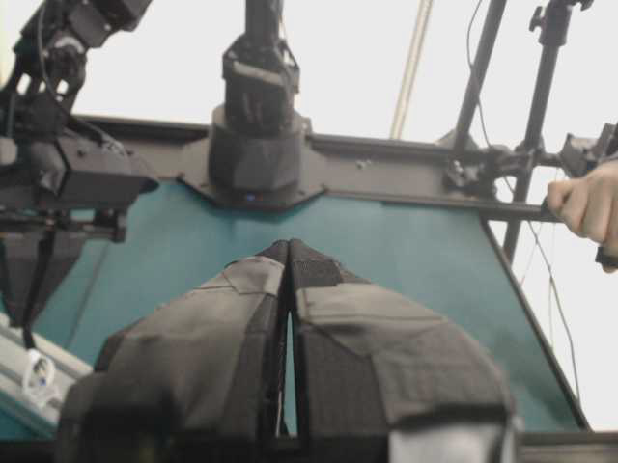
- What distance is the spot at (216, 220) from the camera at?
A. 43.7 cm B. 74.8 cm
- B. 74.8 cm
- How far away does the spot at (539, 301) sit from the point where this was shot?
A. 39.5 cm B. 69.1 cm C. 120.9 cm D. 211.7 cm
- B. 69.1 cm
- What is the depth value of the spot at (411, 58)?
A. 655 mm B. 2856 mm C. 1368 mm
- C. 1368 mm
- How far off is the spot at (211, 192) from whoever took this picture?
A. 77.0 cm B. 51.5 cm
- A. 77.0 cm
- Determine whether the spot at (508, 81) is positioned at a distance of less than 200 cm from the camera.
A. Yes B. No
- A. Yes
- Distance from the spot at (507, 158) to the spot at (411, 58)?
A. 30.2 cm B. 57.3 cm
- B. 57.3 cm
